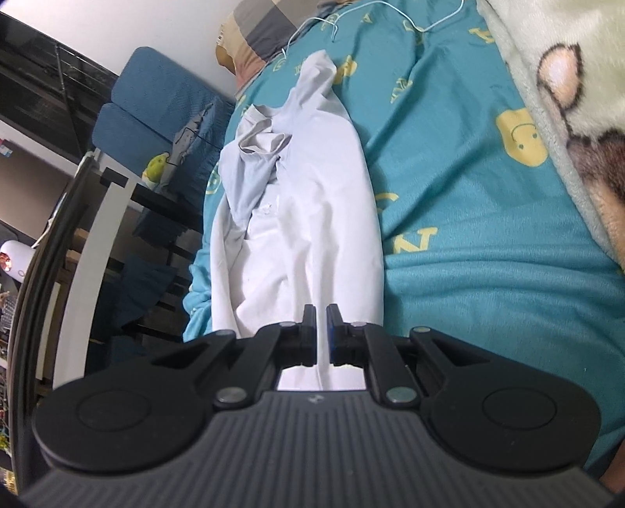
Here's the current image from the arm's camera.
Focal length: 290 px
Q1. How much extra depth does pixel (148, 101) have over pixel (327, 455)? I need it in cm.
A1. 112.0 cm

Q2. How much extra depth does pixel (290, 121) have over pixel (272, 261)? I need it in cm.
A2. 7.1 cm

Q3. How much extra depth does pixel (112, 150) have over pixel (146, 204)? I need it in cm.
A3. 41.7 cm

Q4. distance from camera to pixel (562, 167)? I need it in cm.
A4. 14.9 cm

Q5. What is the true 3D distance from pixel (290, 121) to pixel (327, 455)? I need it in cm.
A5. 43.8 cm

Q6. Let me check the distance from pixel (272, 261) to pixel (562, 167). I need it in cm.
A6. 31.1 cm

